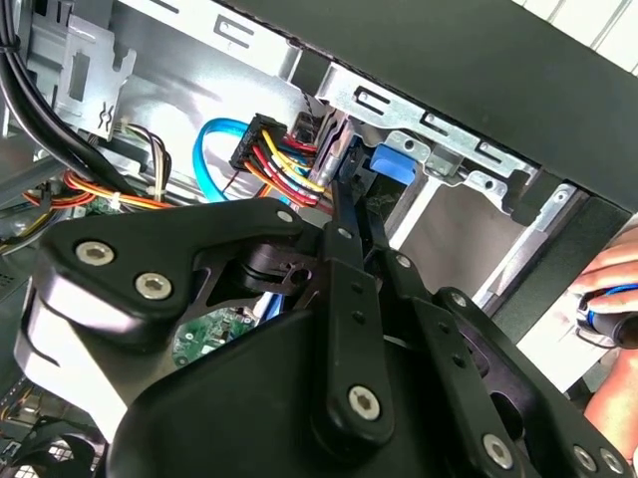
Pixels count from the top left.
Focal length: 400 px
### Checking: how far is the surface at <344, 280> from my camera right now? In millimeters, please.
around 93 millimeters

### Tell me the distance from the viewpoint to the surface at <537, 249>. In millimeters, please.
around 151 millimeters

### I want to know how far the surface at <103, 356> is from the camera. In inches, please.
around 3 inches

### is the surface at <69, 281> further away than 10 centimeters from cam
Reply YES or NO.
NO

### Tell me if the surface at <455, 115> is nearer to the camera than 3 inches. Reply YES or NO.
NO

